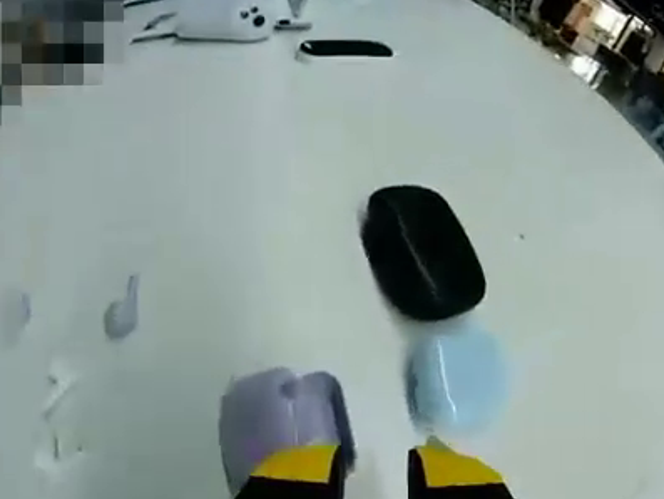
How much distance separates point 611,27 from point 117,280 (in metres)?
6.13

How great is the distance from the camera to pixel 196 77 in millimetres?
320

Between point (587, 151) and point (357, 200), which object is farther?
point (587, 151)

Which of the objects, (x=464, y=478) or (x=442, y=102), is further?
(x=442, y=102)

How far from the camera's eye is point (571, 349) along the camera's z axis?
18.5 centimetres

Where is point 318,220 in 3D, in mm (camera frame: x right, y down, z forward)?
(-9, -18, 220)

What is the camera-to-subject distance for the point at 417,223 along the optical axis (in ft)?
0.64

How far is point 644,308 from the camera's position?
217 mm

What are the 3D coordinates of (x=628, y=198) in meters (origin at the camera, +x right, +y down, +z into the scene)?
(0.367, -0.075, 0.326)

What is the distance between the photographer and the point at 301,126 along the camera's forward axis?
280 mm

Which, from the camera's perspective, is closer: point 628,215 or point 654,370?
point 654,370

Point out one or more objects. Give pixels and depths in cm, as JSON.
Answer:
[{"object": "black oval earbud case", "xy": [423, 252], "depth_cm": 18.5}, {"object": "white table", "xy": [612, 275], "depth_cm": 23.4}]

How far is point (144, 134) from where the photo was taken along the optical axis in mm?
256

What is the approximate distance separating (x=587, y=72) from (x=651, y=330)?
18.020ft

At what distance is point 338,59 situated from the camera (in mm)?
381

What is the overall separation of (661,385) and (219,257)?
33.9 centimetres

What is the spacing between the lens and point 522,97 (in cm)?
42.7
